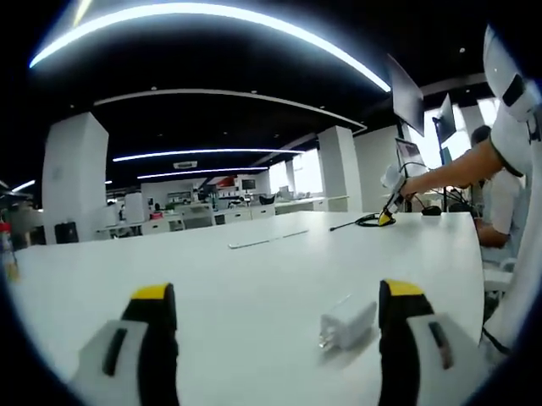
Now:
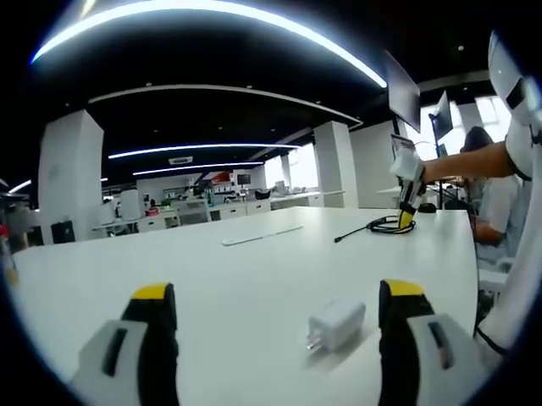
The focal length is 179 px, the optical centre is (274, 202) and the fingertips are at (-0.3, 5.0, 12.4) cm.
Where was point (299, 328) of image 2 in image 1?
[309, 328]
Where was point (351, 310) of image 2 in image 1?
[363, 309]
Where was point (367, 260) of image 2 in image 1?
[374, 261]
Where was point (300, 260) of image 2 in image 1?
[307, 263]
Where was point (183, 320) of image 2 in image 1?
[183, 319]
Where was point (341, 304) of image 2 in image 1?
[352, 303]
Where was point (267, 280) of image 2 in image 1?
[274, 282]
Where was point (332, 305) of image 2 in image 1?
[342, 304]
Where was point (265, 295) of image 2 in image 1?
[273, 296]
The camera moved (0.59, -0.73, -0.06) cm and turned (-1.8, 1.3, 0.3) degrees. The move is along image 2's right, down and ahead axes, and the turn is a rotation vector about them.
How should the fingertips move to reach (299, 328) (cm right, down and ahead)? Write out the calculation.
Same point in image 1: (309, 328)
Lens distortion: too large to triangulate
Depth by eye: about 15.4 cm
Right of the camera: about 2.6 cm
Down from the camera: about 13.4 cm
Offset = (right, down, depth) - fingertips = (2.6, 13.4, 15.4) - (-0.3, 5.0, 12.4) = (2.9, 8.4, 3.0) cm
If I closed now, would that point be between the fingertips? no
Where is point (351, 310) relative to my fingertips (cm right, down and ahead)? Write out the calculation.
Same point in image 1: (363, 309)
Lens distortion: significant, but it mostly cancels in the depth
Without the rotation = (363, 309) rotated by (1.8, -1.3, -0.3) degrees = (357, 300)
Shift in y = 300 - 310 = -10 px
Pixels from centre = 300 - 202 = 98 px
Depth = (focal length * move down - pixels from centre * move ahead) / shift = (179 * (-0.73) - 98 * (-0.06)) / (-10) = (-130.67 - (-5.88)) / (-10) = -124.79 / (-10) = 12.5 cm
Right of the camera: about 6.8 cm
Down from the camera: about 9.5 cm
Offset = (right, down, depth) - fingertips = (6.8, 9.5, 12.5) - (-0.3, 5.0, 12.4) = (7.1, 4.5, 0.1) cm
If I closed now, would that point be between the fingertips? no
